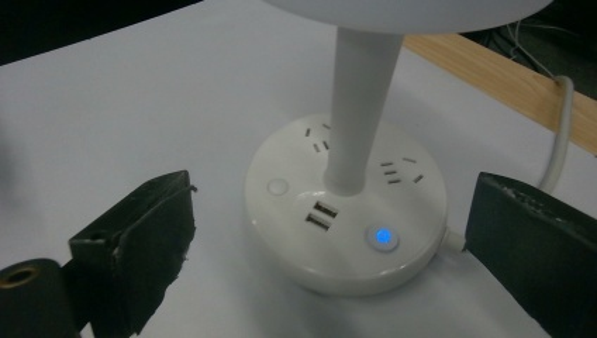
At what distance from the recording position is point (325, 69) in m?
0.287

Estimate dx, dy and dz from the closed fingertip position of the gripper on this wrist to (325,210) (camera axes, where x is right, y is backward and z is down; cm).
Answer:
(0.6, -5.2, 1.6)

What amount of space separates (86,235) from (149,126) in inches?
8.23

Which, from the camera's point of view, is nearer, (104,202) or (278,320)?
(278,320)

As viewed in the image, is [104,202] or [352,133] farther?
[104,202]

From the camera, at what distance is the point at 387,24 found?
0.213 ft

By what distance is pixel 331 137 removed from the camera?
0.145 meters

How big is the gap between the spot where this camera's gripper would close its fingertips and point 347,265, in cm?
5.5

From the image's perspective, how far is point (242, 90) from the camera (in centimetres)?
27.1

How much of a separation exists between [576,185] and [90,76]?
1.330ft

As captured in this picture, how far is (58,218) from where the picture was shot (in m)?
0.198

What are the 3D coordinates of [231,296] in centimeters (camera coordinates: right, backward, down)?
(-3.7, -16.8, 7.0)

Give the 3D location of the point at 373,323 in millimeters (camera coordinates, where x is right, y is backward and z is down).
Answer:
(39, -159, 80)

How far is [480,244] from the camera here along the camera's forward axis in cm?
8.4

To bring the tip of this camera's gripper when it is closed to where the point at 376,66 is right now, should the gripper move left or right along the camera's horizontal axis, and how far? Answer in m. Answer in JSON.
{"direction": "right", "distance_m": 0.019}

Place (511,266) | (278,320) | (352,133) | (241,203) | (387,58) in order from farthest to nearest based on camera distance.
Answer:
(241,203) > (278,320) > (352,133) > (387,58) > (511,266)

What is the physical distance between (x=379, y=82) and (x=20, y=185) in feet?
0.825

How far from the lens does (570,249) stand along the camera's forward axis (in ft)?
0.201

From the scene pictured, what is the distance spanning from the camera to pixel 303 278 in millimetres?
153

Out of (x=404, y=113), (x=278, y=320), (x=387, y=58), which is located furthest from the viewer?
(x=404, y=113)

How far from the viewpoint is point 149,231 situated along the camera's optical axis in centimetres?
6.9

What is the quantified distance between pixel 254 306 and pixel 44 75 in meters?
0.299

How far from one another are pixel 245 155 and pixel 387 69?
139 millimetres

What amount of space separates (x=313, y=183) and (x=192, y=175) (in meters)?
0.094

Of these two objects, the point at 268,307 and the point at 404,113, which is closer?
the point at 268,307

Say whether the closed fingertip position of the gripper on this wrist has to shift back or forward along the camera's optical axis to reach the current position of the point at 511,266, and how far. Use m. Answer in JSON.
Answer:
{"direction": "back", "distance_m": 0.038}

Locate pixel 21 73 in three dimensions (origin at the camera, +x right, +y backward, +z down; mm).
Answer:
(-264, -291, -91)
